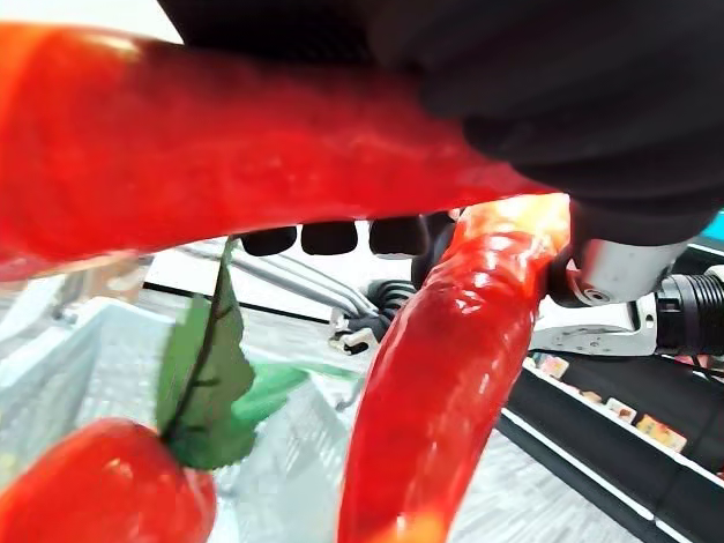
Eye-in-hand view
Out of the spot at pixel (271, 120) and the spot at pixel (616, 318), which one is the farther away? the spot at pixel (616, 318)
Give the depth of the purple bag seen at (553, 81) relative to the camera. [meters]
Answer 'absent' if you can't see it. absent
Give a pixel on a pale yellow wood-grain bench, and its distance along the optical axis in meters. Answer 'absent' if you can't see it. absent
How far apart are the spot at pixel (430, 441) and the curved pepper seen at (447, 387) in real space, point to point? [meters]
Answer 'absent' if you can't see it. about 0.019 m
